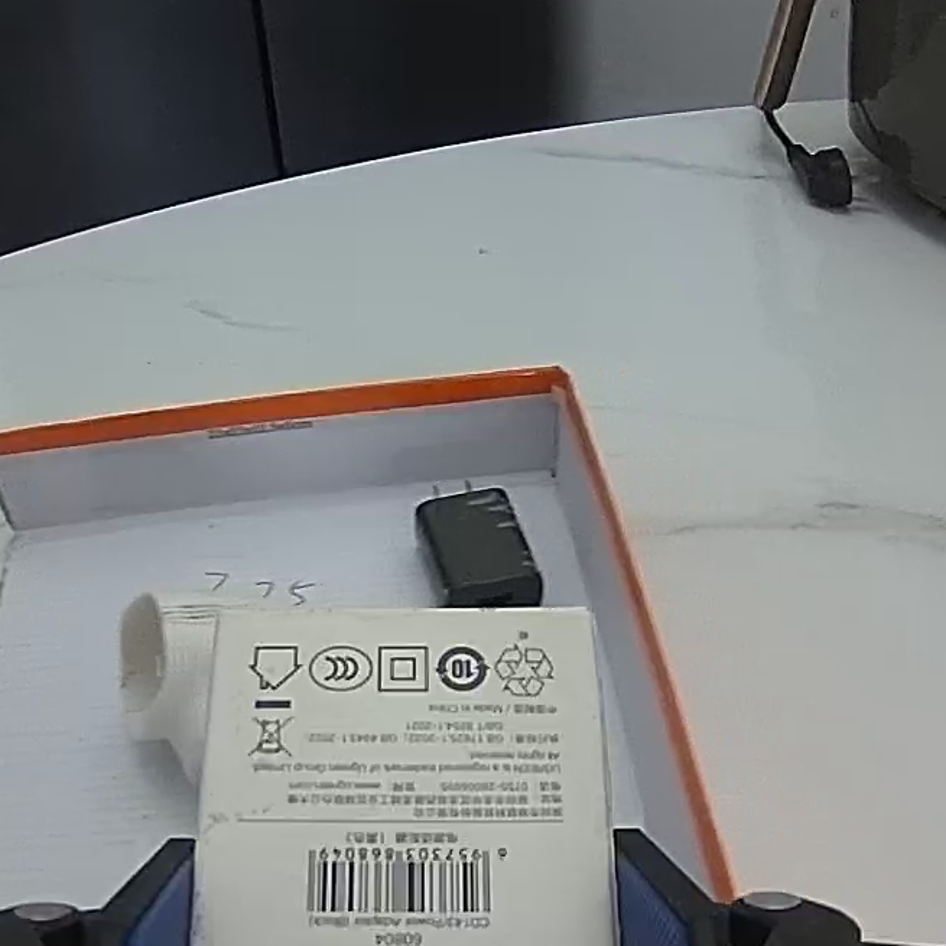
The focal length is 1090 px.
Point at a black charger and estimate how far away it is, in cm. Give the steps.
Location: (481, 548)
Edges: (425, 563), (527, 543)
Size in the image = √((527 − 425)² + (563 − 543)²) = 104 px
Actual size ≈ 3.6 cm
Depth = focal length × actual size / size in the image = 1090 × 3.6 / 104 = 37.7 cm
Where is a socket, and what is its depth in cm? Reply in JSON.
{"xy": [168, 675], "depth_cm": 30.0}
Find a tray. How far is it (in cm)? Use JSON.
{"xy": [637, 602], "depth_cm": 31.7}
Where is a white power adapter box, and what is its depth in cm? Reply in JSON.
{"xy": [406, 819], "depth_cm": 13.4}
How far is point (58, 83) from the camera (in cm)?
118.3
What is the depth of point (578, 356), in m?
0.482
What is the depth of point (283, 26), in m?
1.232
